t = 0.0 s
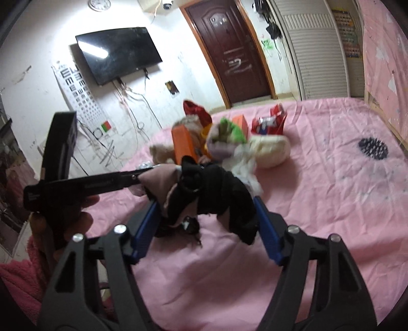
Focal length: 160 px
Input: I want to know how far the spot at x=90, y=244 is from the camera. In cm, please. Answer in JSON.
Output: {"estimate_cm": 5.7}
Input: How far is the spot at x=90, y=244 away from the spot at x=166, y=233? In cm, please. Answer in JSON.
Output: {"estimate_cm": 10.6}
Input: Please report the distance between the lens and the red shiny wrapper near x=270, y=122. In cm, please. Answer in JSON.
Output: {"estimate_cm": 21.3}
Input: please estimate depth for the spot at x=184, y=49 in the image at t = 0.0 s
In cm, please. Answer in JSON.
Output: {"estimate_cm": 210.5}
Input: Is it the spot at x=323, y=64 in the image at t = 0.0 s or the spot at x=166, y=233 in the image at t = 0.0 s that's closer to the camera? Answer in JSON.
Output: {"estimate": "spot at x=166, y=233 in the image at t = 0.0 s"}
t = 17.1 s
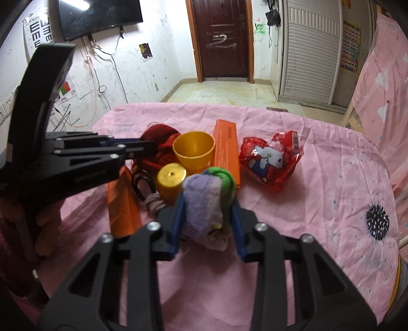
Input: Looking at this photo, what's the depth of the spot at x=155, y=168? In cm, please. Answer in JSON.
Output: {"estimate_cm": 15.8}
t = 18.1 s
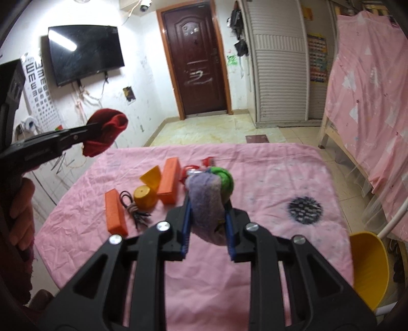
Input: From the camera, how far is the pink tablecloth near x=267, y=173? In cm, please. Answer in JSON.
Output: {"estimate_cm": 24.9}
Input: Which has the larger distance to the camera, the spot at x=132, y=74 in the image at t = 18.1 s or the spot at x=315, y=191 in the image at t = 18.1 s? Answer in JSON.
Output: {"estimate": "spot at x=132, y=74 in the image at t = 18.1 s"}
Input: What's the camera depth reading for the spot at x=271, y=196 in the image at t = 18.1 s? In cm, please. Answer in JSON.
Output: {"estimate_cm": 21.0}
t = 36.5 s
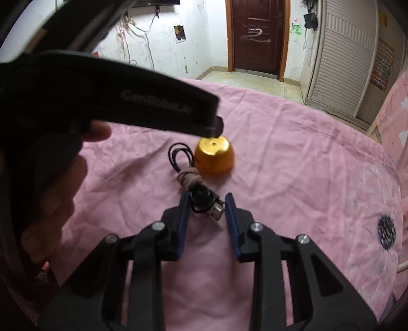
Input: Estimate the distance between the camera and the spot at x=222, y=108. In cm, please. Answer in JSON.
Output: {"estimate_cm": 22.1}
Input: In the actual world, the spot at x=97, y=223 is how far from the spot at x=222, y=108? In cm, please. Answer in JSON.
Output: {"estimate_cm": 21.7}
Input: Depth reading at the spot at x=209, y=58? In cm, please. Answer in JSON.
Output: {"estimate_cm": 213.7}
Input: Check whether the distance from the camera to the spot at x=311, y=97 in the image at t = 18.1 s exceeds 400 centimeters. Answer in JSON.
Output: {"estimate": false}
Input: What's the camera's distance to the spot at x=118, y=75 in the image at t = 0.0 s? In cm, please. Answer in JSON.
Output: {"estimate_cm": 102.4}
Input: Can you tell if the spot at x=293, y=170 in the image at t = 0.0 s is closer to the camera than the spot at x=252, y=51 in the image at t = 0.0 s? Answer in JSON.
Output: {"estimate": true}
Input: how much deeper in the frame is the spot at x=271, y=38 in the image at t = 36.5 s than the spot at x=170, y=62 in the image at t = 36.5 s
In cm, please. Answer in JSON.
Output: {"estimate_cm": 23.6}
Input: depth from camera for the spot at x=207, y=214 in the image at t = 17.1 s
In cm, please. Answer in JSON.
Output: {"estimate_cm": 9.4}
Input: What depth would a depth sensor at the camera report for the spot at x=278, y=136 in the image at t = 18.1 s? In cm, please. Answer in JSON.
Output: {"estimate_cm": 175.6}
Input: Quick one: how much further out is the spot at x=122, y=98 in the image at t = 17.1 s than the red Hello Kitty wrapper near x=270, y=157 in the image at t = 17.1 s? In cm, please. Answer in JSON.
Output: {"estimate_cm": 106.1}
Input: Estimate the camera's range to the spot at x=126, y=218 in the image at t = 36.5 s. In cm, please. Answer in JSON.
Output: {"estimate_cm": 12.4}
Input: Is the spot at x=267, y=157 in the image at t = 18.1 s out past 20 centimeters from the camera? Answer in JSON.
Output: {"estimate": true}
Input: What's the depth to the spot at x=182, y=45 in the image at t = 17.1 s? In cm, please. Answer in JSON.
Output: {"estimate_cm": 193.6}
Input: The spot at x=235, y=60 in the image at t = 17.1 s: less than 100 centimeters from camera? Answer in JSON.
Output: {"estimate": false}
